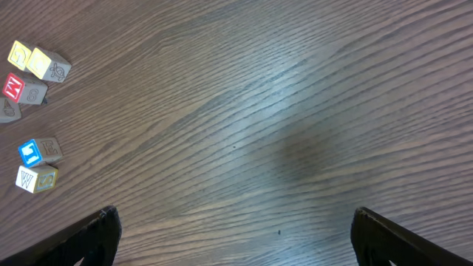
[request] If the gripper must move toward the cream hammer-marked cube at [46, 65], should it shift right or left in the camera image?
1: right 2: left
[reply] 2: left
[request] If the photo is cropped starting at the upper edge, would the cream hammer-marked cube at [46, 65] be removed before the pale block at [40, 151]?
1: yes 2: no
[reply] 1: yes
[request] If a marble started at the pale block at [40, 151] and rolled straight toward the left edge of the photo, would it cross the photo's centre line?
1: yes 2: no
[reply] 2: no
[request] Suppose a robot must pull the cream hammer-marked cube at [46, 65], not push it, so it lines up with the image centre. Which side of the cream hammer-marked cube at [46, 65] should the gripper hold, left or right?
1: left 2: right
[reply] 2: right
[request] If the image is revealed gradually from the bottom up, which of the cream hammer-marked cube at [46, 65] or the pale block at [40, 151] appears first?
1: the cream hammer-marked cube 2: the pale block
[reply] 2: the pale block
